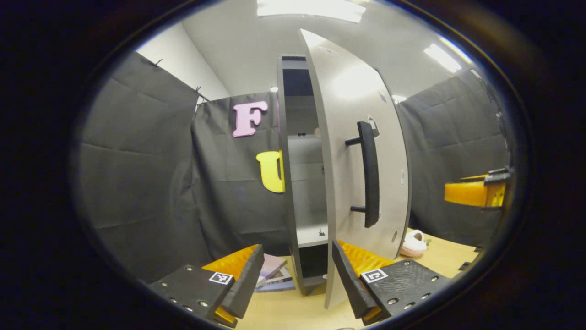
Taking point (x=311, y=200) as the reference, how far behind it is point (x=239, y=206) in depth? Roughly is fine.
Approx. 25 cm.
Need depth of point (x=295, y=108) from the camera. Roughly is fine.
Approx. 69 cm.
Tell me if point (x=216, y=101) is nearer to the camera than 90 cm. Return a boolean.
False
How far away does point (x=196, y=261) sit from the point where this was shot? Roughly is fine.
Approx. 61 cm.
In this photo, does point (x=244, y=168) lie less than 200 cm from the point the shot was taken from? Return a boolean.
True
